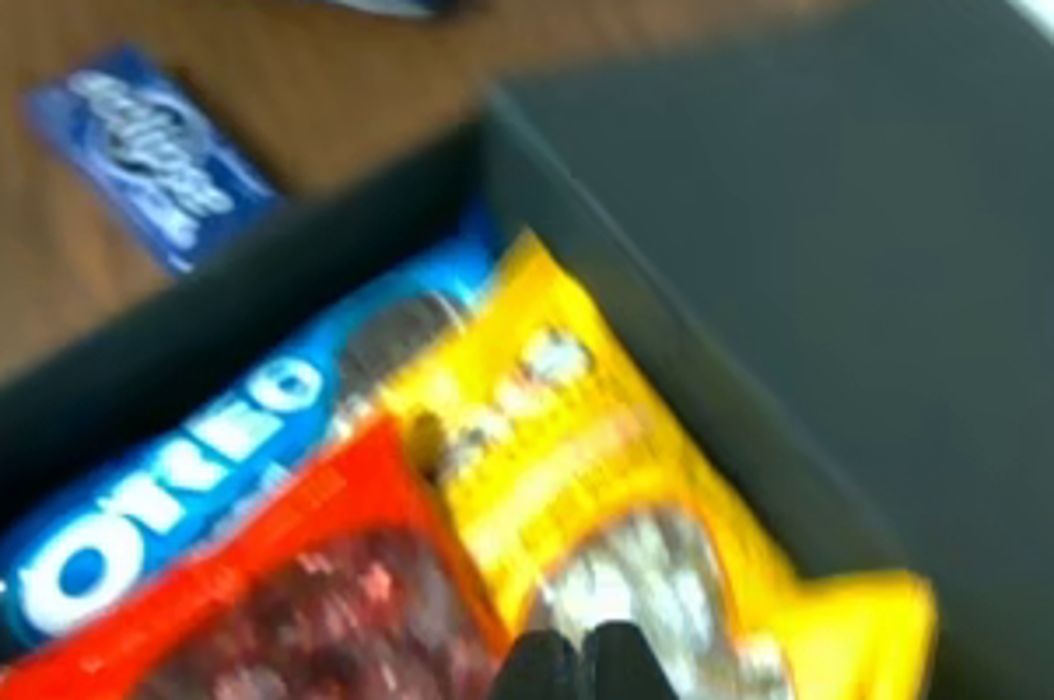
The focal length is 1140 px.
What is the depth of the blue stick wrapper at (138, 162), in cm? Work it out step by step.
Real span ~ 3.7 cm
Edges: (103, 195), (196, 110)
Span in the image = sqrt((196 - 103)**2 + (195 - 110)**2) = 126 px
Depth = focal length * real span / span in the image = 1140 * 3.7 / 126 = 33.5 cm
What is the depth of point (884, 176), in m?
0.371
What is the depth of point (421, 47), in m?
0.389
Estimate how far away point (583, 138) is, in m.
0.293
